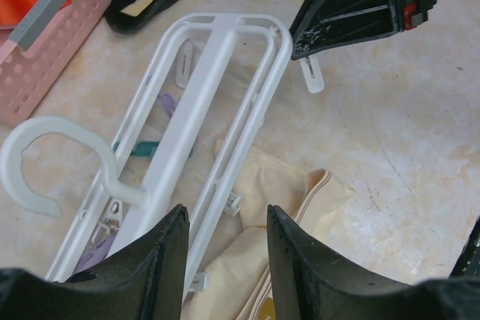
Check whether the white clip near <309, 63> lies right of the TCP.
A: Yes
B: No
A: Yes
Distance from the jaw tips to the white clip near <309, 63> along the approach axis?
A: 36 centimetres
B: 17 centimetres
B: 17 centimetres
